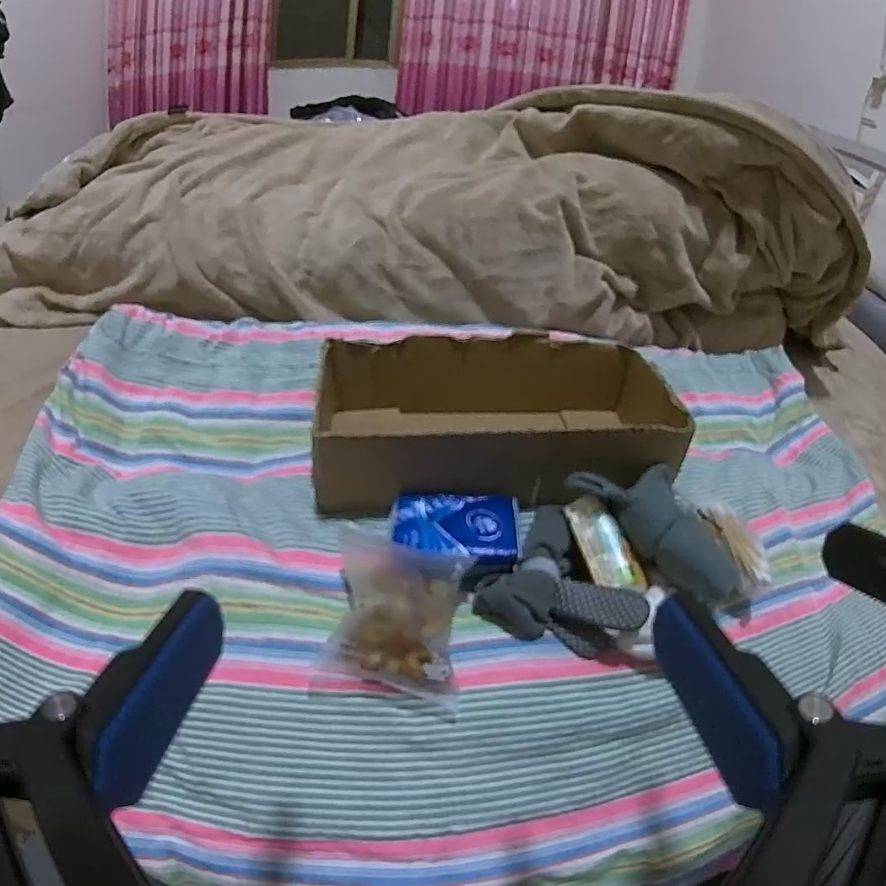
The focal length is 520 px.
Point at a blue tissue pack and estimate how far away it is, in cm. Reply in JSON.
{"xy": [456, 530], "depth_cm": 29.8}
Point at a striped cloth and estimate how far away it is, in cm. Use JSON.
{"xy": [186, 515], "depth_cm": 30.5}
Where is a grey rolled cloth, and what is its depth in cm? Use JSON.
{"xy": [671, 537], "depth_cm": 27.6}
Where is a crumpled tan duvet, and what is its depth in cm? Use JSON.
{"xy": [439, 212], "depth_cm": 50.7}
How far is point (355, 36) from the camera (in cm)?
207.4
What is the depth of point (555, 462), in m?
0.323
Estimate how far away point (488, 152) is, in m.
0.621
